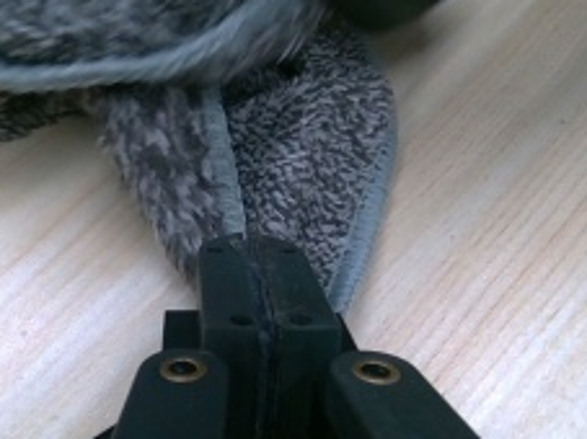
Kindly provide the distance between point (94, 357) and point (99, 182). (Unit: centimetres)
4.2

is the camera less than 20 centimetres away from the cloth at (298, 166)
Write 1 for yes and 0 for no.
1

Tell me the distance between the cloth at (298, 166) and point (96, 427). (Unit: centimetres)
6.4

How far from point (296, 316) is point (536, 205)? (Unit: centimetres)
8.0

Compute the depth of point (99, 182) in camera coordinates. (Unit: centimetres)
12.7

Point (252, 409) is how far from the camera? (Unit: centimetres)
7.5

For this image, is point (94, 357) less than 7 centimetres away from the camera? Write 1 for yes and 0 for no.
0

